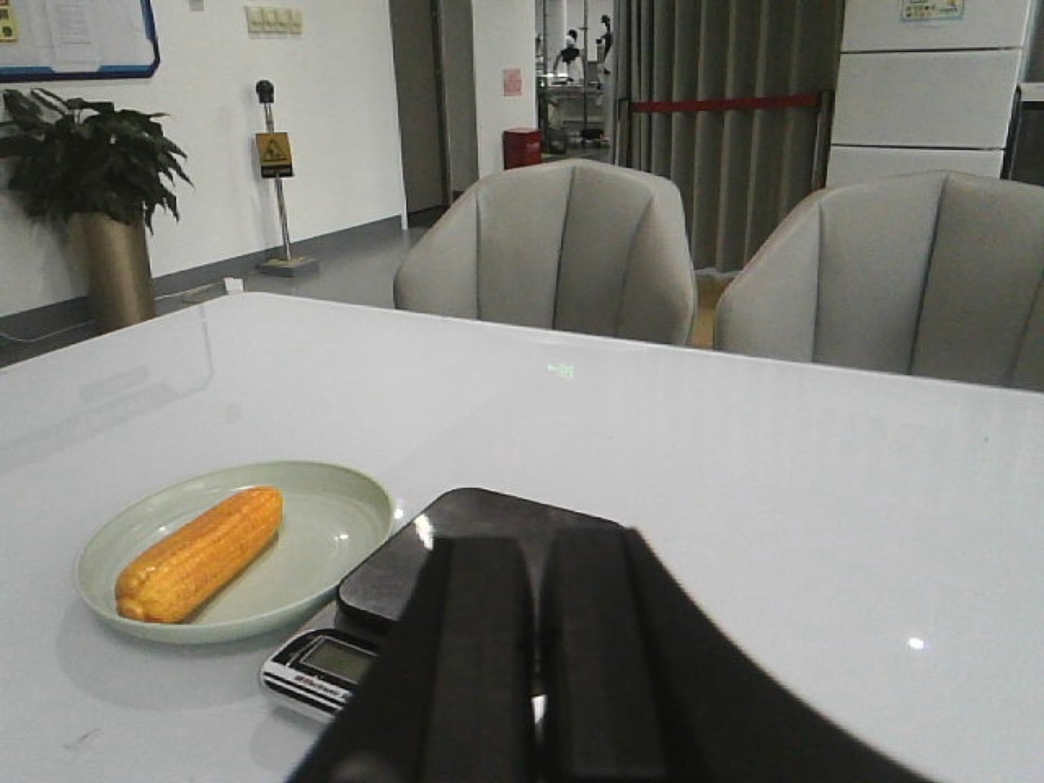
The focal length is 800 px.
Prompt: The corn: how wide? (in m)
Response: 0.044 m

Prompt: Where along the depth axis is the corn, counting from the camera? (in m)
Response: 0.473 m

Prompt: How long is the corn at its longest point? (in m)
Response: 0.122 m

